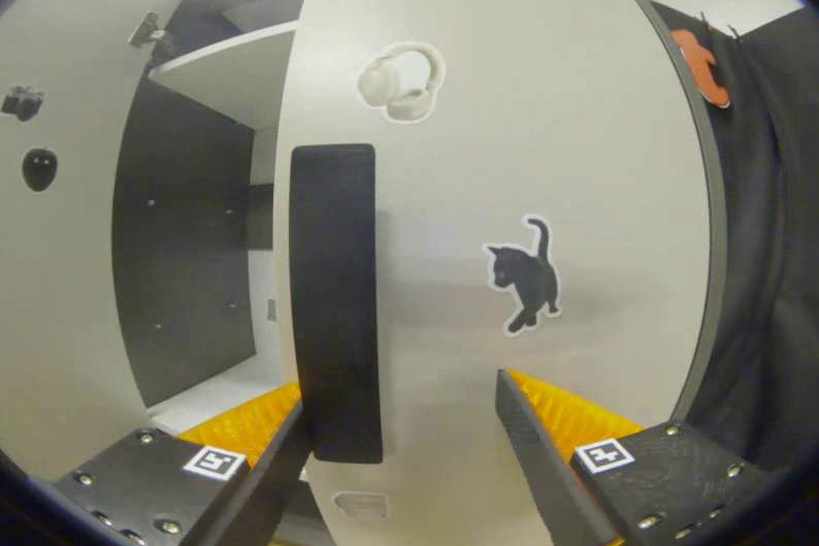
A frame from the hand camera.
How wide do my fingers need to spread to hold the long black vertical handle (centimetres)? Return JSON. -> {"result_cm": 3.1}
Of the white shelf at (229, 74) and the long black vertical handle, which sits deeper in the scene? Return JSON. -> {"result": "white shelf"}
